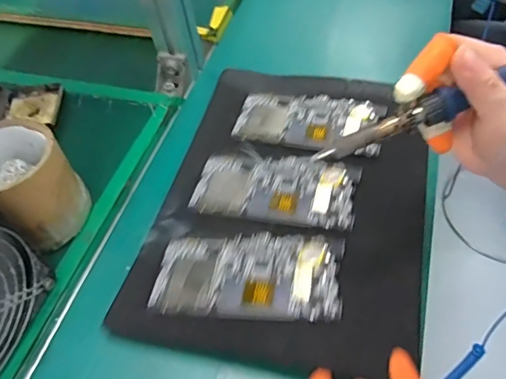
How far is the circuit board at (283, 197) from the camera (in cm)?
45.2
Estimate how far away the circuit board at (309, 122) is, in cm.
50.9
